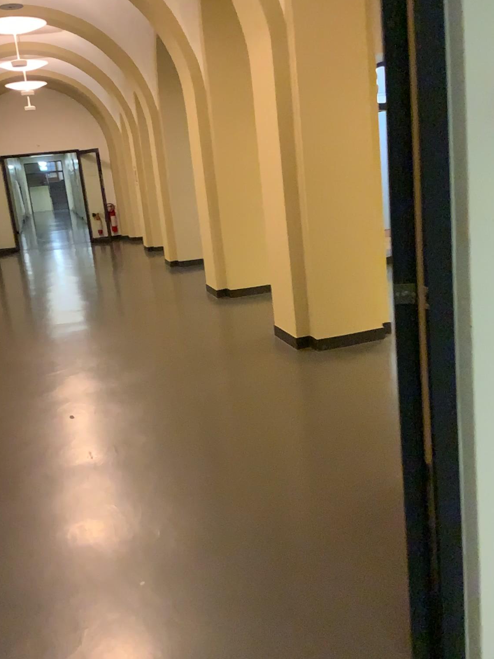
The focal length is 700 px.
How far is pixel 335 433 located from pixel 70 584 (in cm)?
164

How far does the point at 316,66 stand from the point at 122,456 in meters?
3.00

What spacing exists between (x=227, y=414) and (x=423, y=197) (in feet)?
9.10

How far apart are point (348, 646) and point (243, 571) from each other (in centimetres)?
55

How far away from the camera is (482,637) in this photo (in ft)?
5.59

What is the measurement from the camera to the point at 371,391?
169 inches

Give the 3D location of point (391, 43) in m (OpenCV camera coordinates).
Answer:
(0.31, -0.62, 1.51)

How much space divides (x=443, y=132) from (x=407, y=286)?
0.37 m

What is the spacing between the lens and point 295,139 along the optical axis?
4.93 metres

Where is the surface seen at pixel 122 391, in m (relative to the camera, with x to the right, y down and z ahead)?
(-0.85, 0.42, 4.77)

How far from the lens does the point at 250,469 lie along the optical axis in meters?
3.37

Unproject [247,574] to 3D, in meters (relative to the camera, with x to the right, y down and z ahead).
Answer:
(0.00, 0.88, 2.51)

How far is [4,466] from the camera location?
145 inches

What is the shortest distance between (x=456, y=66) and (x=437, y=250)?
0.39m

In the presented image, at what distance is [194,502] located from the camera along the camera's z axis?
3093 millimetres

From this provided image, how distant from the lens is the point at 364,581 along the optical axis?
2396mm

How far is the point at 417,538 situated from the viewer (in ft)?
5.93

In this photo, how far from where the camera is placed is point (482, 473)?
1691 millimetres
